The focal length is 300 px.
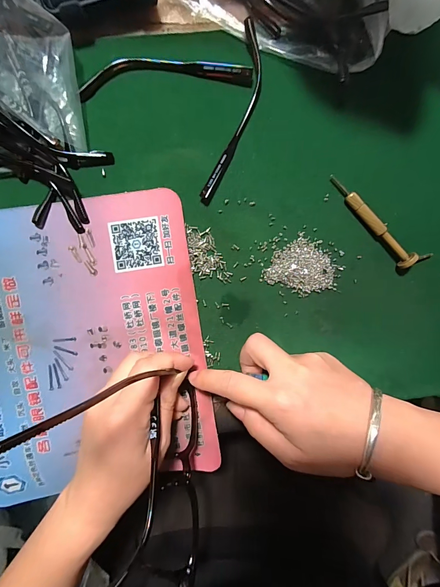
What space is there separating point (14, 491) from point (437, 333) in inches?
15.14

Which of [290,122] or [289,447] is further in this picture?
[290,122]

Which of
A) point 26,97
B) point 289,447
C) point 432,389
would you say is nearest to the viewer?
point 289,447

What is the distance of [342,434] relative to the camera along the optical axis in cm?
17.7

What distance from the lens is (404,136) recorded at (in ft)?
0.78

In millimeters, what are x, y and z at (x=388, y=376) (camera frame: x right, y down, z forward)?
(145, 72, 258)

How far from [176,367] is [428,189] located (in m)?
0.25

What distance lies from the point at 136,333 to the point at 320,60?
255mm

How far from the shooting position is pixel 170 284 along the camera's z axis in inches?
9.38

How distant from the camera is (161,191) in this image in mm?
234

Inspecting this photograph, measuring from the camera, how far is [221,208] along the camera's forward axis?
24.0 centimetres

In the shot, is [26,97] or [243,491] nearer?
[26,97]

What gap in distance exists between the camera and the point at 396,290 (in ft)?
0.84

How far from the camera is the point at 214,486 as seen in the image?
315 mm

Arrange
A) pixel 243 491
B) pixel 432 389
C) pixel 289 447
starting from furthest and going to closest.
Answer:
pixel 243 491, pixel 432 389, pixel 289 447

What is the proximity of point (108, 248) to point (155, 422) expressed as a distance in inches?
5.25

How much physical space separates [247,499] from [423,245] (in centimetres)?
29.6

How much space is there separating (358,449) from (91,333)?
8.01 inches

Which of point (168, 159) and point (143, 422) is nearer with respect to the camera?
point (143, 422)

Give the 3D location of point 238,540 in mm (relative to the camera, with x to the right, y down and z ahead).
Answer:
(18, 241, 292)

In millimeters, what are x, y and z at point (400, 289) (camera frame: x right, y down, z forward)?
(154, -4, 255)

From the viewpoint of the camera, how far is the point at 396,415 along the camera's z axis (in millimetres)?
187

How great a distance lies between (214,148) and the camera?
0.768 ft
